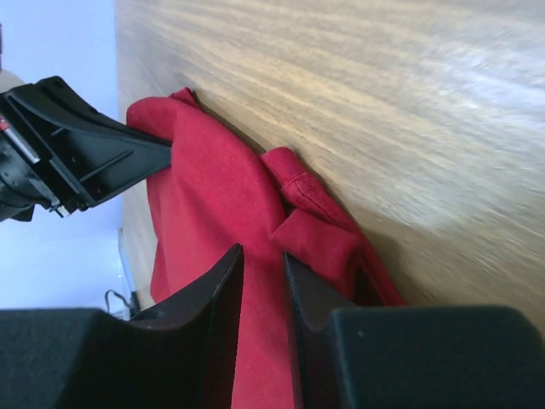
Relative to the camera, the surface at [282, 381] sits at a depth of 5.9in.
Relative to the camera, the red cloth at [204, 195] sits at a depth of 7.8in.
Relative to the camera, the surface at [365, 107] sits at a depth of 4.3in.
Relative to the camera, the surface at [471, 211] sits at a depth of 3.3in.
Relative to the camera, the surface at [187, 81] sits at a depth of 9.9in.
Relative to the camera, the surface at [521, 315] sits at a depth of 1.3in.
